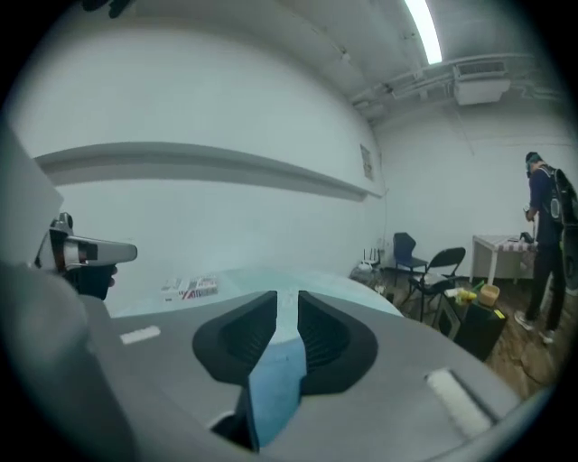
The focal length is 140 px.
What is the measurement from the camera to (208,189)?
31.25 inches

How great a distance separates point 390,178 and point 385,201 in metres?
0.466

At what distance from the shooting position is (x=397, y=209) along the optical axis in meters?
2.137

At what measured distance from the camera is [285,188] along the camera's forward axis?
45.73 inches

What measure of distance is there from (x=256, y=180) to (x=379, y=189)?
224.4cm

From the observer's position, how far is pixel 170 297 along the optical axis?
0.415m

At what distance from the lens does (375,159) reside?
7.045 ft

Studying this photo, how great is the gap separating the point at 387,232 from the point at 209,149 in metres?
2.915

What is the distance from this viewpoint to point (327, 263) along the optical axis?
1479 mm

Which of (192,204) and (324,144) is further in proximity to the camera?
(324,144)

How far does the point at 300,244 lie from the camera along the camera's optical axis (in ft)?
4.078

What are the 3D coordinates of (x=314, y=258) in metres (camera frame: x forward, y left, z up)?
(1.357, -0.256, -0.319)

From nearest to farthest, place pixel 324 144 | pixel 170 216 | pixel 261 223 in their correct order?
pixel 170 216 → pixel 261 223 → pixel 324 144

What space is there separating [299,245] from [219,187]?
0.813 m

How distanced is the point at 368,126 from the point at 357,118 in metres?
0.576

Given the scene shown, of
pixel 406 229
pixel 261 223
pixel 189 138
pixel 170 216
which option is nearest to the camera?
pixel 189 138

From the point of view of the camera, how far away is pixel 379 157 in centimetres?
227.9

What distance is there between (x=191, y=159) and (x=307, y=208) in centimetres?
103.6

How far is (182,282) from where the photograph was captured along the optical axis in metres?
0.520

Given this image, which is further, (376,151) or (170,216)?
(376,151)

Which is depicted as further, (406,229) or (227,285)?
(406,229)

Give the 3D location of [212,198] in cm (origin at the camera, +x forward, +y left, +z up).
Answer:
(81.1, 49.9, 18.4)

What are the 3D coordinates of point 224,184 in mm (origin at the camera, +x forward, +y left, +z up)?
(856, 442, 291)
